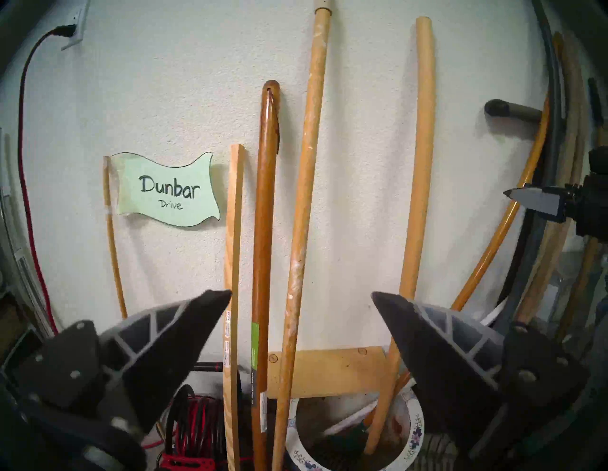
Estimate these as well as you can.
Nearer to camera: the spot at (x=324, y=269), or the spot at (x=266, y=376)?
spot at (x=266, y=376)

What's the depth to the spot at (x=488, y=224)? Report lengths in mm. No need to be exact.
545

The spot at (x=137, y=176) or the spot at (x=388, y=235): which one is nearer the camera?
spot at (x=137, y=176)

